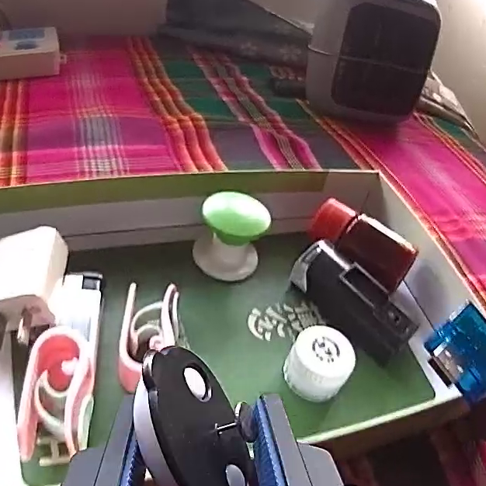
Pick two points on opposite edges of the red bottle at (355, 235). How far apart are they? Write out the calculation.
Actual size ≈ 5.8 cm
Endpoints: (318, 208), (407, 274)
Size in the image = √((407 − 318)² + (274 − 208)²) = 111 px
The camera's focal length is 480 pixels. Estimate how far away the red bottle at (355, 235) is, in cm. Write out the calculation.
Depth = focal length × actual size / size in the image = 480 × 5.8 / 111 = 25.1 cm
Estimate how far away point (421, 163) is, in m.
0.379
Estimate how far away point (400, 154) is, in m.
0.381
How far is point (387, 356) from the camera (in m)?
0.211
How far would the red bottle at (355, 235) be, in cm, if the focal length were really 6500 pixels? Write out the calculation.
Depth = focal length × actual size / size in the image = 6500 × 5.8 / 111 = 339.6 cm
